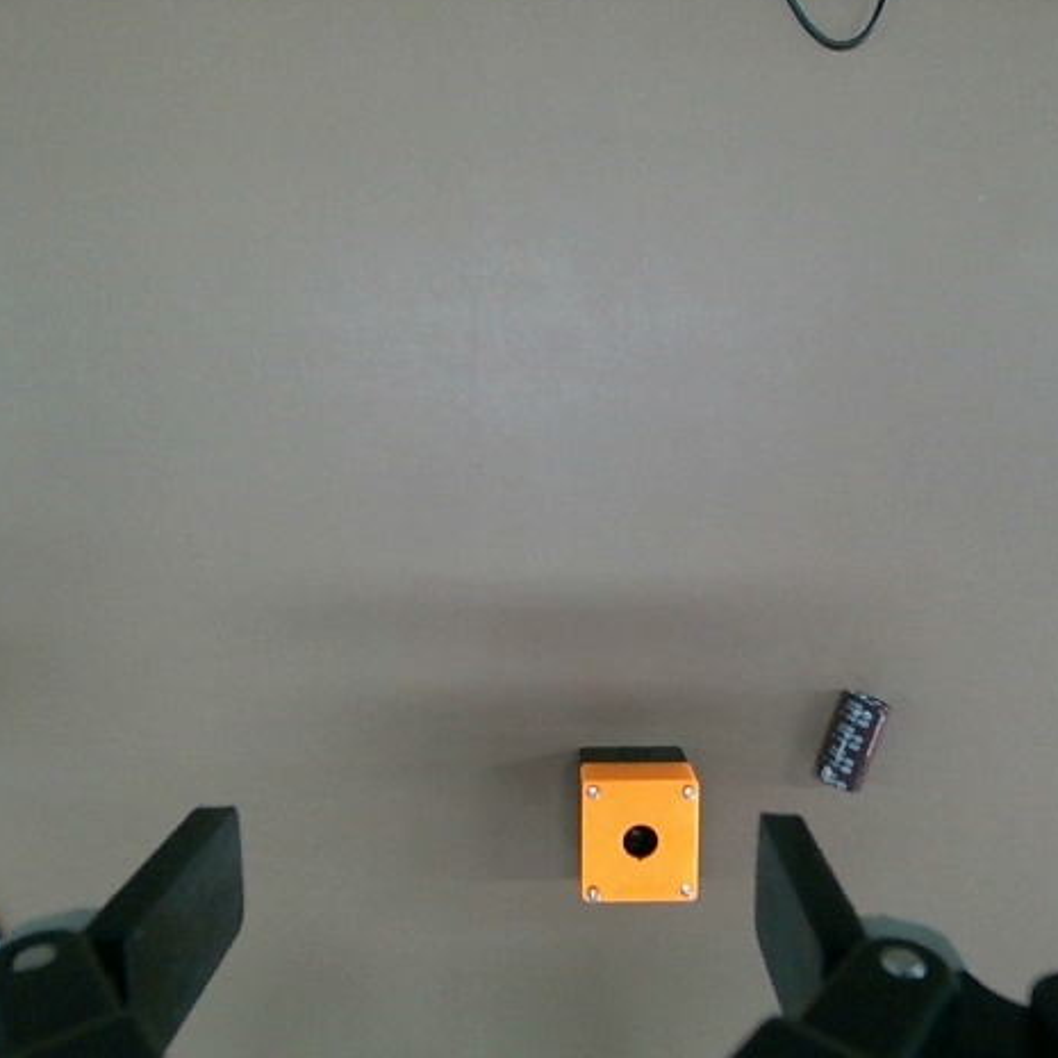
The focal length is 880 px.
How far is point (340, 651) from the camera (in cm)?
59.0
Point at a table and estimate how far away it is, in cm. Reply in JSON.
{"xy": [492, 902], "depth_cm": 60.8}
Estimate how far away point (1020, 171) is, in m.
0.572
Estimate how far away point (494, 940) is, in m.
0.610
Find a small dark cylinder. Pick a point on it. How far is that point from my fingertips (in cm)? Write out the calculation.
Where the fingertips would meet: pixel (507, 836), depth: about 16.4 cm
Small dark cylinder: pixel (852, 738), depth: about 58.0 cm
Forward = object depth - fingertip depth = 58.0 - 16.4 = 41.6 cm
Right of the fingertips: about 20.0 cm
Down from the fingertips: about 8.7 cm
Straight-line distance = sqrt(forward^2 + right^2 + down^2) = sqrt(41.6^2 + 20.0^2 + 8.7^2) = 47.0 cm
